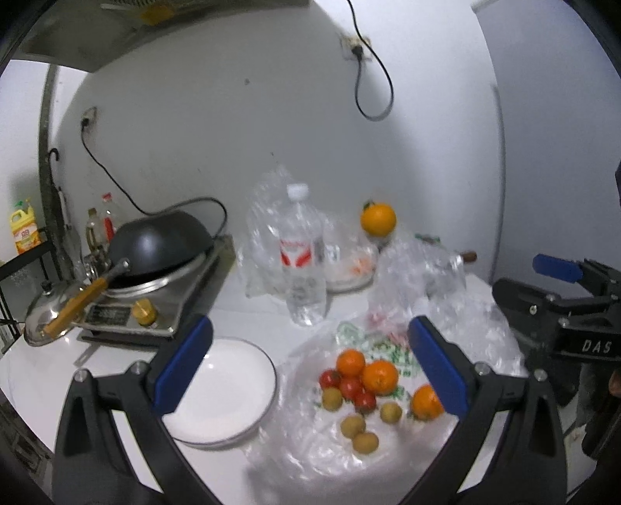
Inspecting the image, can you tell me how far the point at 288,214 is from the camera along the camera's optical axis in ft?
1.149

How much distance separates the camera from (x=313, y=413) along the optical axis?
0.227 metres

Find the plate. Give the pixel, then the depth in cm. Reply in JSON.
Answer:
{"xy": [229, 392], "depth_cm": 24.9}

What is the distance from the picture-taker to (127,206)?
63.4 cm

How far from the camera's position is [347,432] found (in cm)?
18.8

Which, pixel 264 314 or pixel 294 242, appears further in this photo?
pixel 264 314

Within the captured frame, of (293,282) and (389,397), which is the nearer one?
(389,397)

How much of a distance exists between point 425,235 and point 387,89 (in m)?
0.485

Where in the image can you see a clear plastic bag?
(330, 447)

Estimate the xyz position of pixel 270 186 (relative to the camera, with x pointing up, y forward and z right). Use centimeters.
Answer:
(14.0, 49.8, -8.3)

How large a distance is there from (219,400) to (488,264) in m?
1.023

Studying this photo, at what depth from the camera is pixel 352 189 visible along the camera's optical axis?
0.671 m

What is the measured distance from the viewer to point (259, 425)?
0.190m

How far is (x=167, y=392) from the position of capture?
0.062 m

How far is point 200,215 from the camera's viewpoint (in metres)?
0.669

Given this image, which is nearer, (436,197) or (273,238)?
(273,238)

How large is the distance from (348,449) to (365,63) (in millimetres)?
854

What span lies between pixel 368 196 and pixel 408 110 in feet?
1.021

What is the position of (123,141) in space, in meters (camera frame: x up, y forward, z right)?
(0.372, 0.561, -0.631)
